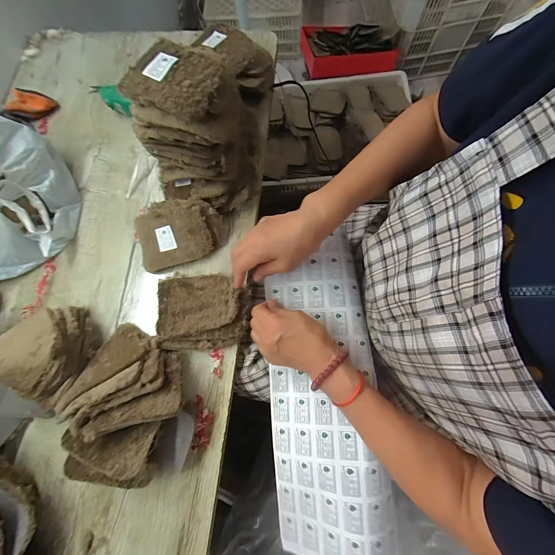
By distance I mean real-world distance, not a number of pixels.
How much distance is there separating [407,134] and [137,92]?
340mm

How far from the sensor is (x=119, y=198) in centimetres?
50.3

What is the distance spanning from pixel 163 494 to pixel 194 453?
2.61 inches

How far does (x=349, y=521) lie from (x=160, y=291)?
40.7 centimetres

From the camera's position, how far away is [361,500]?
32.2cm

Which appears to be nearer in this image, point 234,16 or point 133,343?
point 133,343

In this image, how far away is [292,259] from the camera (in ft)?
0.998

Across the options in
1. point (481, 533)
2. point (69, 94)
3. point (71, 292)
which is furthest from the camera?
point (69, 94)

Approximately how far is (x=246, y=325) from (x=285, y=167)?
747 millimetres

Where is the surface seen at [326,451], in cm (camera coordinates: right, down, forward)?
(6.6, 23.1, 34.3)

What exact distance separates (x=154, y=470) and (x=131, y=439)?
6.0 centimetres

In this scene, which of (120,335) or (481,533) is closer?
(481,533)

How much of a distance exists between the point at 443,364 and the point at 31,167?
0.666m

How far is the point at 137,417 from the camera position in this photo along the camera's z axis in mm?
326

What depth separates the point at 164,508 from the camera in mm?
366

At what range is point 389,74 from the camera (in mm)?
919

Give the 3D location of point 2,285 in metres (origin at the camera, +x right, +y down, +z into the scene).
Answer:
(-0.510, 0.014, 0.482)

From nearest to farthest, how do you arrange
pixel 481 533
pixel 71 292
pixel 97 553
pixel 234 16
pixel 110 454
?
pixel 481 533 → pixel 110 454 → pixel 97 553 → pixel 71 292 → pixel 234 16

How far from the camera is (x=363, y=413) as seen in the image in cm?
29.7

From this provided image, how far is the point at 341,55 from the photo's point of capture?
0.938 meters

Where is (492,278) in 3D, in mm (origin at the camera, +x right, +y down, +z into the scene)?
(137, 0, 161)

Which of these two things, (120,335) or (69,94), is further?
(69,94)

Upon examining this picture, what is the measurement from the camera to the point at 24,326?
0.415 metres
